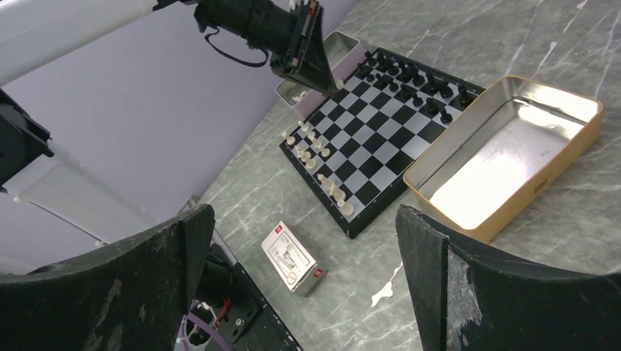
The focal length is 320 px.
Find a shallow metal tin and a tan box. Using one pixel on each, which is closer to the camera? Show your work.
Shallow metal tin: pixel (524, 129), depth ≈ 39.5 cm
Tan box: pixel (300, 270), depth ≈ 43.9 cm
Depths: 39.5 < 43.9
Closer to the camera: shallow metal tin
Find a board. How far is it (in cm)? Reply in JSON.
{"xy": [376, 131], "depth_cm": 51.8}
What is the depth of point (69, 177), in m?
0.340
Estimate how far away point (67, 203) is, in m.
0.343
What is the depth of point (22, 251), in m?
0.609
